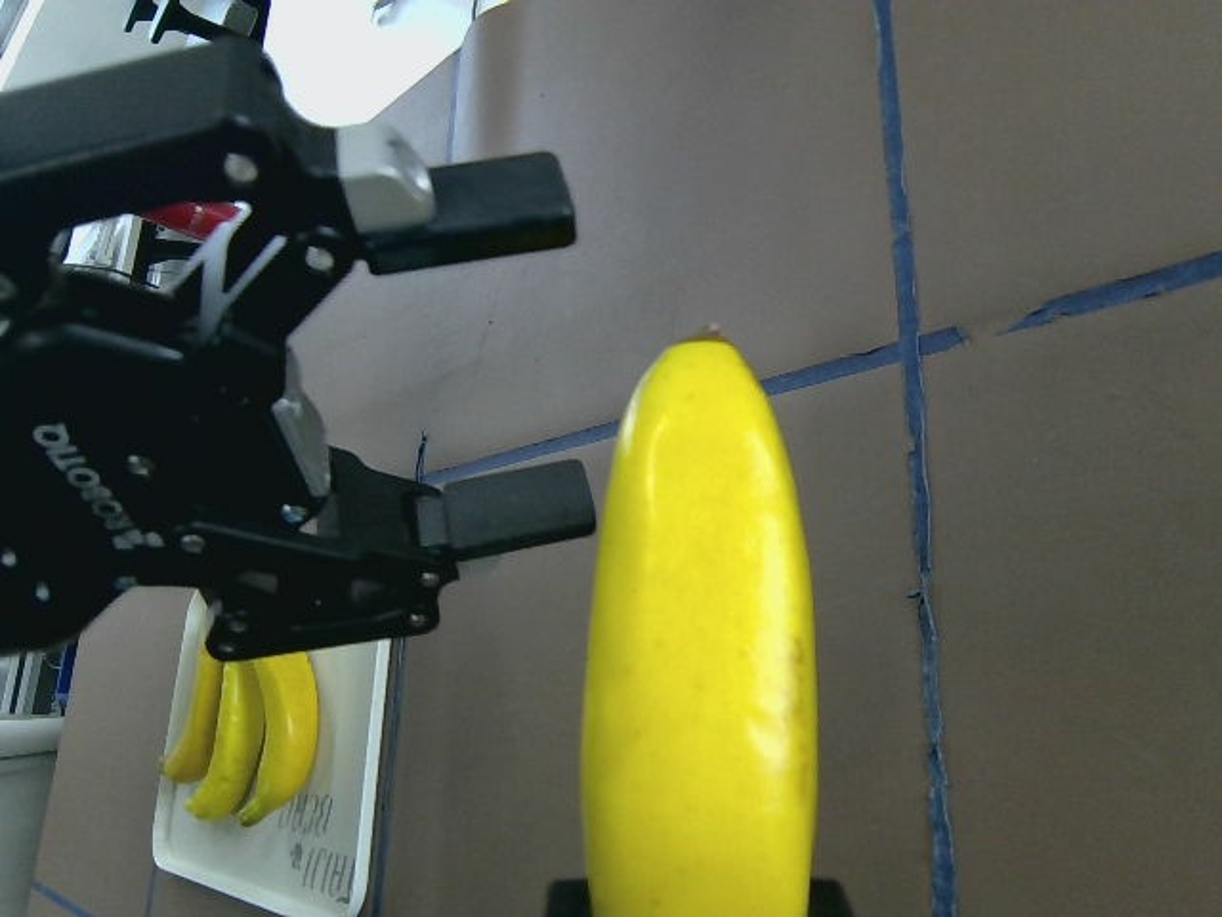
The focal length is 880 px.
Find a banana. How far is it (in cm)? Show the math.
Pixel: (697, 717)
Opposite edges: (592, 625), (812, 625)
Apparent span = 812 - 592 = 220 px
Real span: about 3.2 cm
Depth = focal length * real span / apparent span = 880 * 3.2 / 220 = 12.8 cm
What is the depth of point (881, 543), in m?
0.393
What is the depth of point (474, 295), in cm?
67.8
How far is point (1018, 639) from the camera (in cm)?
34.3
